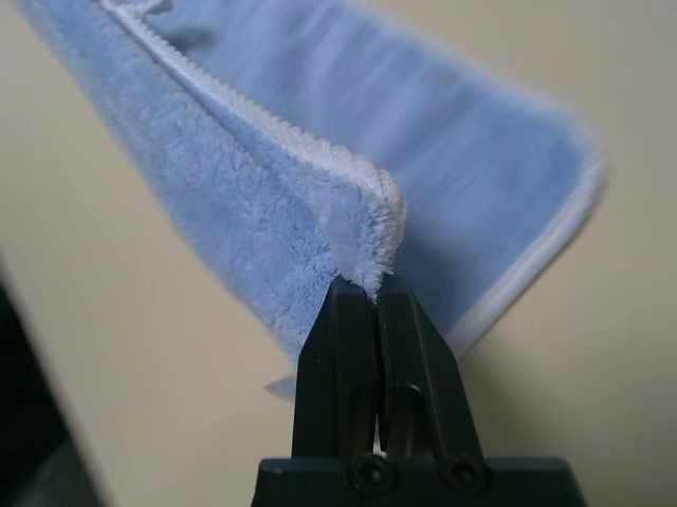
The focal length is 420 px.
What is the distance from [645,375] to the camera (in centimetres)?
15.8

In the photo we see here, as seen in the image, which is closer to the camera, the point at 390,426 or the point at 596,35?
the point at 390,426

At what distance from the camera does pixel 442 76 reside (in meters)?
0.203

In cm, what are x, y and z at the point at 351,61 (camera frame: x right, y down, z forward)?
(1.0, -10.2, 22.1)

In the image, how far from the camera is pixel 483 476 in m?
0.061

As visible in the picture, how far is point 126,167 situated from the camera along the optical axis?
0.854 feet

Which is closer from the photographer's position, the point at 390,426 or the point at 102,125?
the point at 390,426

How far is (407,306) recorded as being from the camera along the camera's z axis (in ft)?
0.338

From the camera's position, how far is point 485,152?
0.189m

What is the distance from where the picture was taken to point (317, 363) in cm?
8.8

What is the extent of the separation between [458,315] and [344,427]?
116 mm

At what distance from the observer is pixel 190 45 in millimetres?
258

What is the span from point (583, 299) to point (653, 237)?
0.120 ft

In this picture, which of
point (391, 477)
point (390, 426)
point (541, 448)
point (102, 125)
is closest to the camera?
point (391, 477)

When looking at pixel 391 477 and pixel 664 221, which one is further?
pixel 664 221

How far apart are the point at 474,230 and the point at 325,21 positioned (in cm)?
14.5

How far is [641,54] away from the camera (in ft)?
0.589

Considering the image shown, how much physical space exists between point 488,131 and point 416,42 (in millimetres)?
63

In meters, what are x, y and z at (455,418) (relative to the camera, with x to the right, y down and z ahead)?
(0.022, 0.030, 0.074)

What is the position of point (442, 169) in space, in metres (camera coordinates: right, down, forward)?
(0.051, -0.039, 0.194)

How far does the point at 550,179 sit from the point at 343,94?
0.360 feet

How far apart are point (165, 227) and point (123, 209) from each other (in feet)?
0.100

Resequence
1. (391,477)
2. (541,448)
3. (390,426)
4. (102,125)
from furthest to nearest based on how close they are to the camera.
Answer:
1. (102,125)
2. (541,448)
3. (390,426)
4. (391,477)
